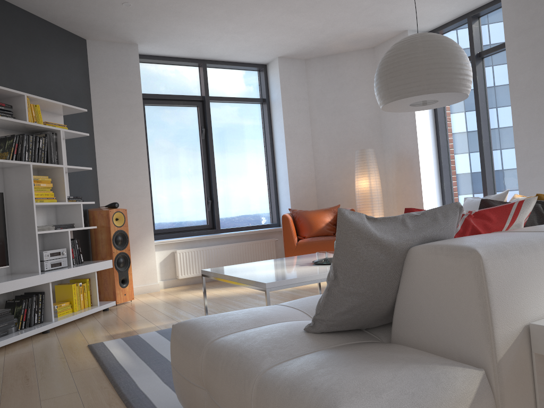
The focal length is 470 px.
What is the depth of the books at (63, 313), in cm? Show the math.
Edges: (53, 313), (72, 311)
Actual size ~ 16.9 cm
Apparent size = sqrt((72 - 53)**2 + (313 - 311)**2) = 19 px
Depth = focal length * actual size / apparent size = 470 * 16.9 / 19 = 418.1 cm
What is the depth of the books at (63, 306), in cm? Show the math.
Edges: (53, 306), (71, 306)
Actual size ~ 16.0 cm
Apparent size = 71 - 53 = 18 px
Depth = focal length * actual size / apparent size = 470 * 16.0 / 18 = 417.8 cm
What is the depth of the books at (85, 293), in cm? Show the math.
Edges: (84, 283), (86, 307)
Actual size ~ 23.5 cm
Apparent size = sqrt((86 - 84)**2 + (307 - 283)**2) = 24 px
Depth = focal length * actual size / apparent size = 470 * 23.5 / 24 = 460.2 cm
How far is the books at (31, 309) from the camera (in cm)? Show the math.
Edges: (18, 295), (32, 326)
Actual size ~ 28.3 cm
Apparent size = sqrt((32 - 18)**2 + (326 - 295)**2) = 34 px
Depth = focal length * actual size / apparent size = 470 * 28.3 / 34 = 391.2 cm
